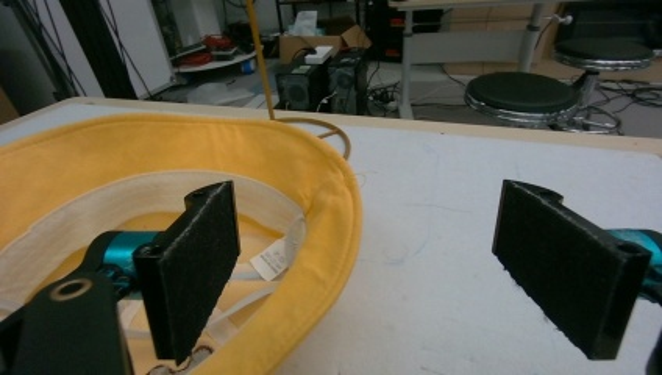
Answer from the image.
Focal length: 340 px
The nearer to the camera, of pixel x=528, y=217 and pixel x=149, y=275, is pixel x=149, y=275.
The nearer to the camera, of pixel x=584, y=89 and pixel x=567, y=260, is pixel x=567, y=260.
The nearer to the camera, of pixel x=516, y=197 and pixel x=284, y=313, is pixel x=516, y=197.
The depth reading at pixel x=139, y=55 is 2138 millimeters.
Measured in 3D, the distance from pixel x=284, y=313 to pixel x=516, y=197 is 98 millimeters.
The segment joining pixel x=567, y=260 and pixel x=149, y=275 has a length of 87 millimeters.
